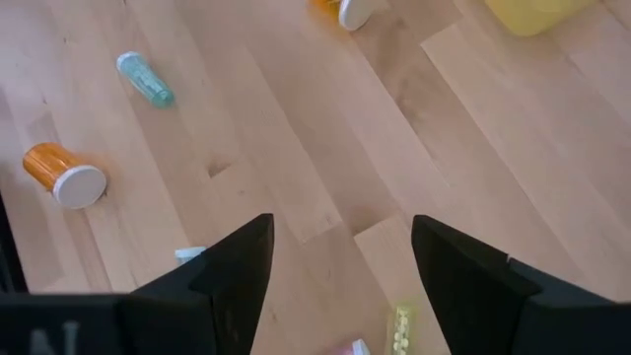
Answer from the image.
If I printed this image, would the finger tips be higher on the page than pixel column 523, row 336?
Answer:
Yes.
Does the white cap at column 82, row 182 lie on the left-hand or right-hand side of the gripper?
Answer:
Left.
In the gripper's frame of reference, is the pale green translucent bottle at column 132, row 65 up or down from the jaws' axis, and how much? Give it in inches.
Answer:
2.0 inches up.
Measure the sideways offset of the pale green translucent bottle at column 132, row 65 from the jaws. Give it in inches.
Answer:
7.9 inches left.
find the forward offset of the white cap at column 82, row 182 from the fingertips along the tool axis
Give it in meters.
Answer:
About 0.191 meters.
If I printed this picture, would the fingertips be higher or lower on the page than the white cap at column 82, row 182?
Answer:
Lower.
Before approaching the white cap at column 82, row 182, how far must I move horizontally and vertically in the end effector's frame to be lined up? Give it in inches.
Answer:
9.3 inches left, 2.2 inches down.
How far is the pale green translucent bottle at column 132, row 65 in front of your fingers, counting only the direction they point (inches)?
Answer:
About 10.0 inches.
